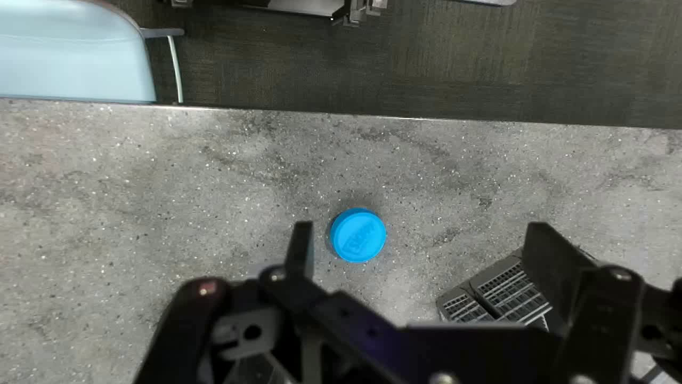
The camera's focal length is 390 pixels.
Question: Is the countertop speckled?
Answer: Yes, the grey countertop has small light speckles all over it.

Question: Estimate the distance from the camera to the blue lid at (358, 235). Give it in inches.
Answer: 20.4 in, roughly.

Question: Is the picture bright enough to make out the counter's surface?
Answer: Yes, the counter is evenly lit and its mottled pattern shows clearly.

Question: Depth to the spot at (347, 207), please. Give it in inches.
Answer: Estimated at 20.6 in.

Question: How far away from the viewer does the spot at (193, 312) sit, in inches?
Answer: Maybe 3.8 in.

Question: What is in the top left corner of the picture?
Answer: It looks like part of a pale blue chair.

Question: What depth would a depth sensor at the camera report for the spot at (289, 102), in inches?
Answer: The spot at (289, 102) sits about 52.7 in away.

